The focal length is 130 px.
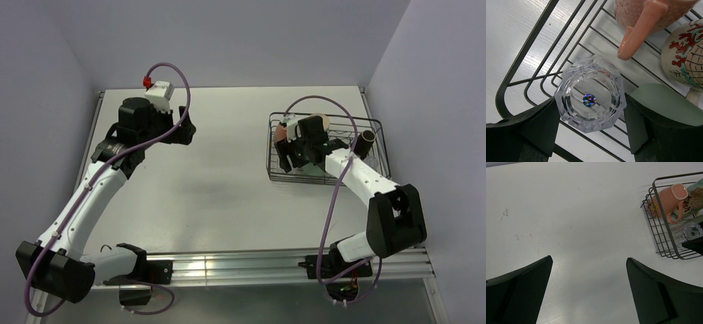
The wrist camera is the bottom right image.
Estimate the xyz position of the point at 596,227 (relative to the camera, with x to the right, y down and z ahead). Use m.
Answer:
(0.008, -0.055, 0.443)

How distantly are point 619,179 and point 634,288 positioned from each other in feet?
1.58

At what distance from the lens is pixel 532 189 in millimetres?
437

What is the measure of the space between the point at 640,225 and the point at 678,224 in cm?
15.7

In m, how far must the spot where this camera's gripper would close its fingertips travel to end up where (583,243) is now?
0.28

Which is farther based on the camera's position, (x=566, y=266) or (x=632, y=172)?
(x=632, y=172)

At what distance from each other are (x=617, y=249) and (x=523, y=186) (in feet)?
1.22

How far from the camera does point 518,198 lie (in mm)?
422

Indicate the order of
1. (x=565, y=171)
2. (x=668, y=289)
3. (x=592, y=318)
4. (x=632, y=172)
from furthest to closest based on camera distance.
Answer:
(x=632, y=172) → (x=565, y=171) → (x=592, y=318) → (x=668, y=289)

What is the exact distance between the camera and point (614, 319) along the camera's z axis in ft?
1.27

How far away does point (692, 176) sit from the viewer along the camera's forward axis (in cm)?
57.1

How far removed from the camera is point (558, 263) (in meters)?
0.40

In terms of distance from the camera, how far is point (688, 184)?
55.3 cm

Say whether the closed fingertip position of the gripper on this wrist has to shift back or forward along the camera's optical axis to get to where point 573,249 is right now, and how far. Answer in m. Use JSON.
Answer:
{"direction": "forward", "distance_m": 0.265}

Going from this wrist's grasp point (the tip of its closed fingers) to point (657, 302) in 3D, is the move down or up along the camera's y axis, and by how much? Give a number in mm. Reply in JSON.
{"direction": "down", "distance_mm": 17}

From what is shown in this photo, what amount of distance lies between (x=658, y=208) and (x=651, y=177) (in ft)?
0.63

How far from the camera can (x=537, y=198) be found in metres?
0.43

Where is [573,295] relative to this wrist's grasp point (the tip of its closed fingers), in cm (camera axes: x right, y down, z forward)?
(-5.4, 13.3, 23.4)

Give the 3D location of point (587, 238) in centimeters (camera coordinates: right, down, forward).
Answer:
(-2.2, -1.8, 42.9)

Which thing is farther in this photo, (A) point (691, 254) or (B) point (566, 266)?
(A) point (691, 254)

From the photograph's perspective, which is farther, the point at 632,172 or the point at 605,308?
the point at 632,172

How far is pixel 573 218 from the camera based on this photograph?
0.44 m

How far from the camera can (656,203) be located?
423mm

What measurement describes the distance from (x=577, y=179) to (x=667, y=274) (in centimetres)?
45.8

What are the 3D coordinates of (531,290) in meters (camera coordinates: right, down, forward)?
(-0.049, 0.037, 0.104)

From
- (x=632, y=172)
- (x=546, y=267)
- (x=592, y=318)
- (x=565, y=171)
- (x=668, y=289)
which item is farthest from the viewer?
(x=632, y=172)

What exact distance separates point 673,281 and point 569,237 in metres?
0.36
